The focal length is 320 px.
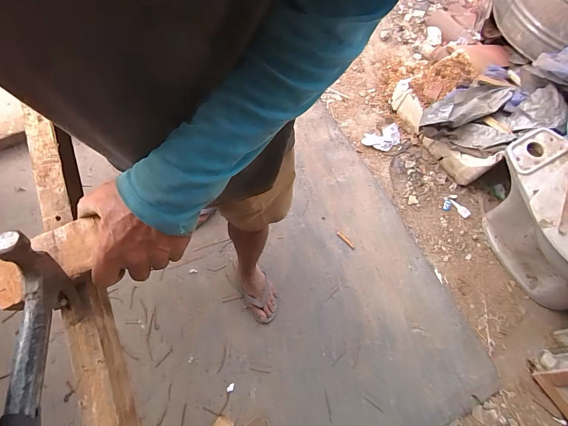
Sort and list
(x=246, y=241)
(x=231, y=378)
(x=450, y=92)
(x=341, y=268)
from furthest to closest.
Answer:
(x=450, y=92), (x=341, y=268), (x=231, y=378), (x=246, y=241)

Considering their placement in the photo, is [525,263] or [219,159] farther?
[525,263]

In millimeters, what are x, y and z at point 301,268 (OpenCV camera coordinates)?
(65, 209, 1208)

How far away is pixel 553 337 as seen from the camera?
1.22 meters

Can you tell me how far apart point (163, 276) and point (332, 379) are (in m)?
0.68

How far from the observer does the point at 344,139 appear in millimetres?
1415

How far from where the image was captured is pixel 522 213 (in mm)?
1192

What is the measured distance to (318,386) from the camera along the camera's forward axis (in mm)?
1061

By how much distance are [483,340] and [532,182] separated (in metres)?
0.61

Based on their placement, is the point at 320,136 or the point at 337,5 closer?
the point at 337,5

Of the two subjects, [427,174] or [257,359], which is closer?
[257,359]

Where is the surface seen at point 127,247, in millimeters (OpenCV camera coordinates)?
(-156, 34, 322)

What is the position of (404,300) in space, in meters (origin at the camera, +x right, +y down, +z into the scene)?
(0.445, 0.323, 1.174)

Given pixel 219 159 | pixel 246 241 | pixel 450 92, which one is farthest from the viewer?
pixel 450 92

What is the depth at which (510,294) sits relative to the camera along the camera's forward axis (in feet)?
4.16

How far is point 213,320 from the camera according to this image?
3.665ft

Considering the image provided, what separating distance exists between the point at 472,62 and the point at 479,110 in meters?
0.31

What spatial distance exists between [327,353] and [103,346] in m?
0.88

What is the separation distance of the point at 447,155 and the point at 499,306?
0.64 metres

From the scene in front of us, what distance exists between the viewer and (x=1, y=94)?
1.29 metres

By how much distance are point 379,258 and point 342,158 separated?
446 mm

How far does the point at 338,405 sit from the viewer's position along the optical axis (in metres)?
1.05

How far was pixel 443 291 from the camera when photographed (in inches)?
48.33
